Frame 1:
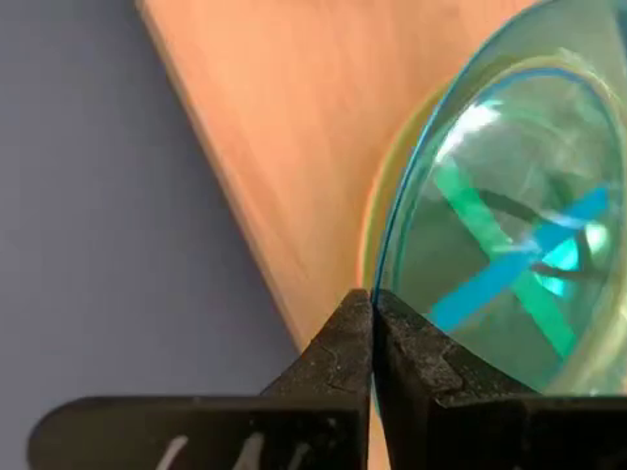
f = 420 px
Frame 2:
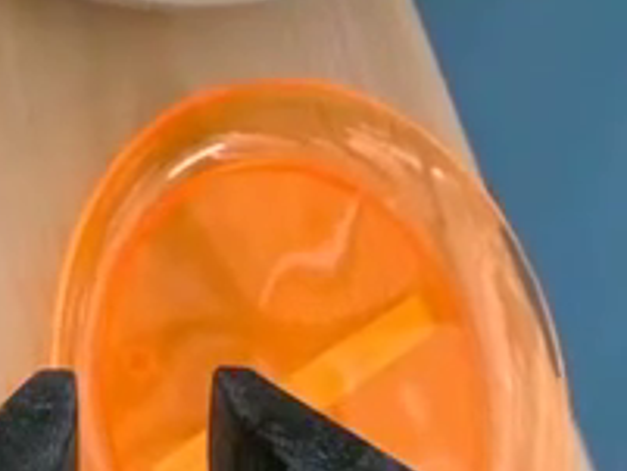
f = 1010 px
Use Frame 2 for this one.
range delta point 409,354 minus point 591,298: -12.4 cm
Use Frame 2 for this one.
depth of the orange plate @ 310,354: 26.8 cm
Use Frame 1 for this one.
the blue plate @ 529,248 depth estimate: 14.9 cm
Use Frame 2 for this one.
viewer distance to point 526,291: 32.3 cm
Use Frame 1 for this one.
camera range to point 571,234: 15.8 cm
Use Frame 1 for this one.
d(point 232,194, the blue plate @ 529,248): 10.6 cm
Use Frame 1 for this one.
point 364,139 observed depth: 13.4 cm
